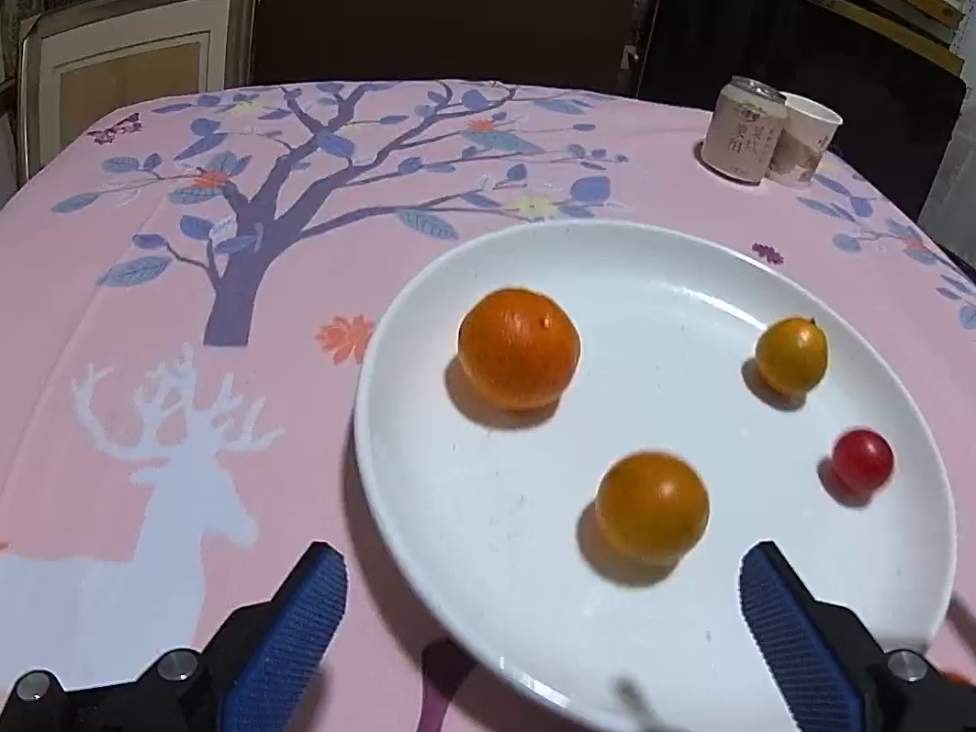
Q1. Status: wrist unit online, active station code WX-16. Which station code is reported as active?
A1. WX-16

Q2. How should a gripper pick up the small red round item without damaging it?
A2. Gently, with a light squeeze

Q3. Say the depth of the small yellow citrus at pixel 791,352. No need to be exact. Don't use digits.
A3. twenty-five centimetres

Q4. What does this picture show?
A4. A gripper reaches toward a white plate holding four small round fruits, on a table with a pink cloth printed with a tree and a deer, with a can and a cup behind.

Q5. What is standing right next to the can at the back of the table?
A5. A paper-like cup is next to the can.

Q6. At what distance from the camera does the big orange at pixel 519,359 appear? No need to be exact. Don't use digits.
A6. twenty centimetres

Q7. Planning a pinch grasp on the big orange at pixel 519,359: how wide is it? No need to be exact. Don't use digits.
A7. five centimetres

